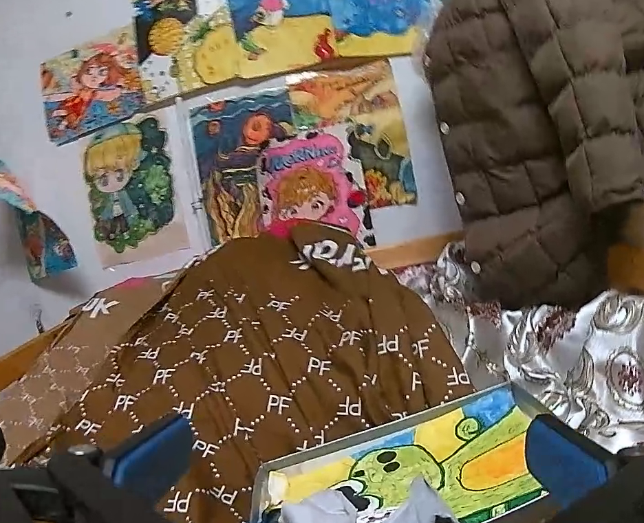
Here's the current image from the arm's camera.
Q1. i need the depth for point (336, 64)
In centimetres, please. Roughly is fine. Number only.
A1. 127

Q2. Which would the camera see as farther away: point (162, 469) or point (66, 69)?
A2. point (66, 69)

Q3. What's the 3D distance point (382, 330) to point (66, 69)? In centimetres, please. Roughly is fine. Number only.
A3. 118

